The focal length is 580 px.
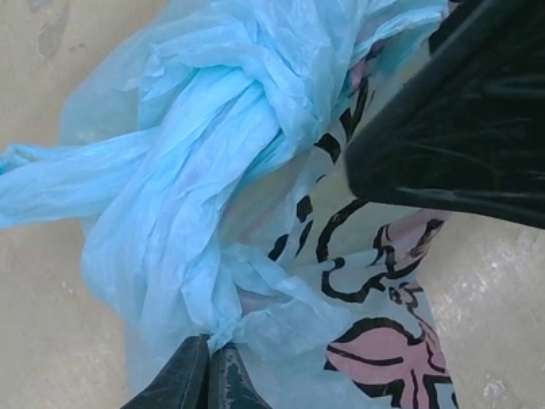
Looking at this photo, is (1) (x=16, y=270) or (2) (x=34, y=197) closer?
(2) (x=34, y=197)

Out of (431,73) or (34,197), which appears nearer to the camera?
(431,73)

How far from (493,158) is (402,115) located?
1.9 cm

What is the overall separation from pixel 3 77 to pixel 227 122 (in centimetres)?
23.2

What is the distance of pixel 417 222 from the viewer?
0.25m

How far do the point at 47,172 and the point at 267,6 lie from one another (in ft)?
0.28

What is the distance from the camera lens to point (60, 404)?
315mm

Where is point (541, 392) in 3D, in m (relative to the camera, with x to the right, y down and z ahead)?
(0.154, 0.108, 0.330)

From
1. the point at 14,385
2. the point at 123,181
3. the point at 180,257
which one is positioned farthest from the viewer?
the point at 14,385

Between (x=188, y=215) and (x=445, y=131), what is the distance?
0.07 metres

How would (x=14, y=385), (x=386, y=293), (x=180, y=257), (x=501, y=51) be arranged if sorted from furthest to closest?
(x=14, y=385)
(x=386, y=293)
(x=180, y=257)
(x=501, y=51)

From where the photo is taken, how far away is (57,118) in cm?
32.7

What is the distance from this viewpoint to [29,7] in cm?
33.1

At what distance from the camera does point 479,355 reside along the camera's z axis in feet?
1.08

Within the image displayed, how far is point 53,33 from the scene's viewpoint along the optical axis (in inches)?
13.01

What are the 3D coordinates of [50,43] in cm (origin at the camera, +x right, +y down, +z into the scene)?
(-12.6, -9.0, 33.0)

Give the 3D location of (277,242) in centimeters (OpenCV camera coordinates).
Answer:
(0.1, 1.1, 16.6)

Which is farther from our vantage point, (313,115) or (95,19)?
(95,19)

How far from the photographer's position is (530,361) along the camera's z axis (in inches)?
13.03

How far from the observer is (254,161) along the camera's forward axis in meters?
0.15

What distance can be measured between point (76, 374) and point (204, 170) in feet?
0.72

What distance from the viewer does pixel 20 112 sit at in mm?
326

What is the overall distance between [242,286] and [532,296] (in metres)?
0.24
